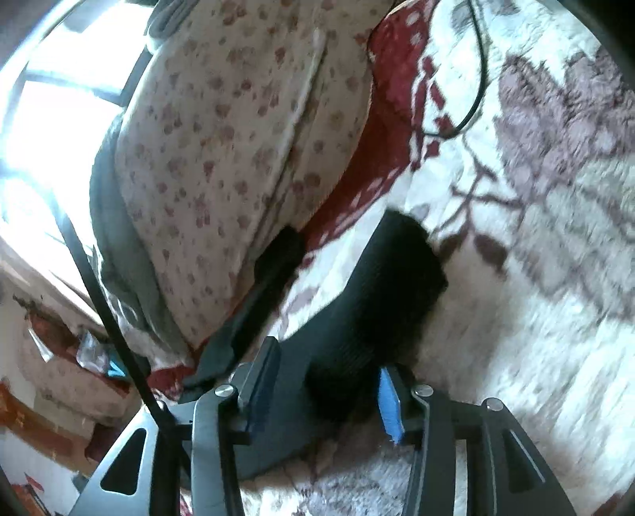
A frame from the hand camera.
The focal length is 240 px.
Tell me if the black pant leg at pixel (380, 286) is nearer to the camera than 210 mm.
Yep
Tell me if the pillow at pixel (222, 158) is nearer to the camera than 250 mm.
Nope
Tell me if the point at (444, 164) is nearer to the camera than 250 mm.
Yep
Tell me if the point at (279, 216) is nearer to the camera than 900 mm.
Yep
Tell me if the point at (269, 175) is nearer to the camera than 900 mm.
Yep
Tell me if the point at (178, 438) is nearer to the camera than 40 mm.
Nope
